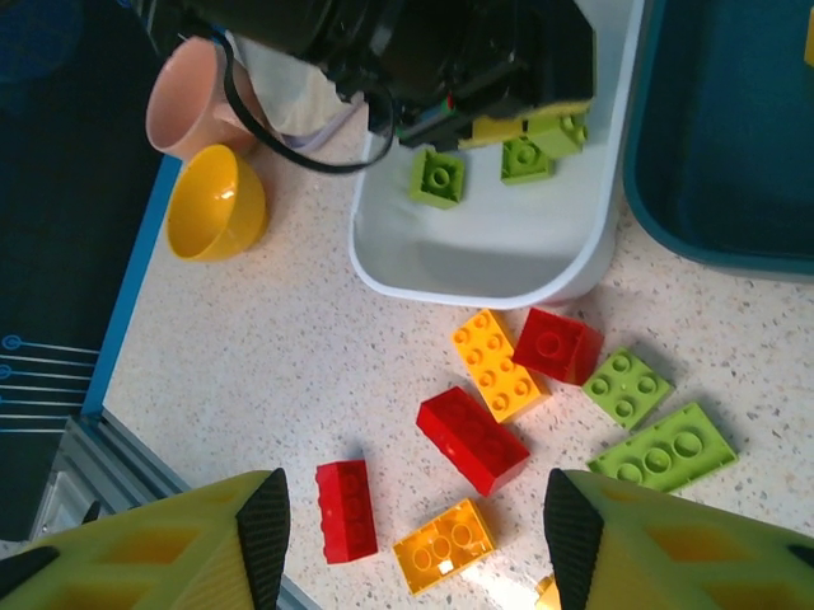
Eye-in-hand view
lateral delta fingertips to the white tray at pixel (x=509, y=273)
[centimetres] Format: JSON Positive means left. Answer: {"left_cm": -6.2}
